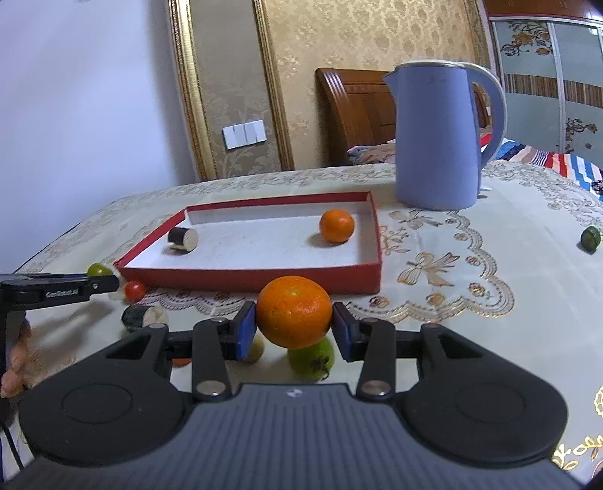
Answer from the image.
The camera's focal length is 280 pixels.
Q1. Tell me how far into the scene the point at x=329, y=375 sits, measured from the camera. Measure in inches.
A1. 7.1in

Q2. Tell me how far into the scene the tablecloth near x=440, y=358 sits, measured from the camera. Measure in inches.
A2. 2.6in

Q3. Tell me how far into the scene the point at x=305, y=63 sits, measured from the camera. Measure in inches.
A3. 45.4in

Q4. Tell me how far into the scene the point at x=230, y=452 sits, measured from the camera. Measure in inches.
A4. 1.5in

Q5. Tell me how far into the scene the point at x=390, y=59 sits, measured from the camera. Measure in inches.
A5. 54.8in

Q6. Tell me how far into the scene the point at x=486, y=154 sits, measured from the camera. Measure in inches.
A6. 14.7in

